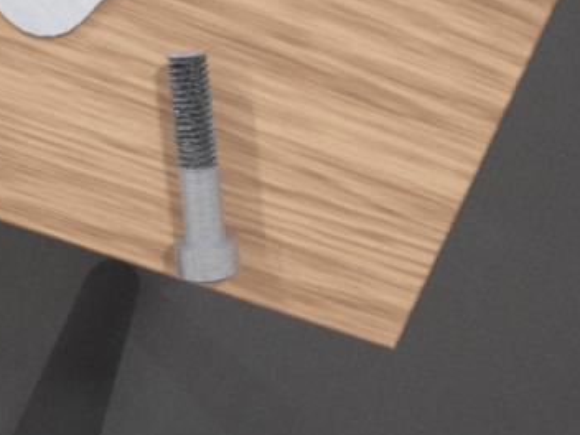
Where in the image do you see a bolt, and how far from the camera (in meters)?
(198,175), 0.268 meters

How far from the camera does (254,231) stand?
0.298 m

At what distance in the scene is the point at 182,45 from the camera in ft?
0.895

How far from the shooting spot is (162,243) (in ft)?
0.973

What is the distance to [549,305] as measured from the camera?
1286 millimetres

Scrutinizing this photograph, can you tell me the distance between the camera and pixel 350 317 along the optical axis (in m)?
0.314

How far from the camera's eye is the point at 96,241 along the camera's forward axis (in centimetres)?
29.4

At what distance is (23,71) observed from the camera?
0.271 metres

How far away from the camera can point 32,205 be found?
287mm
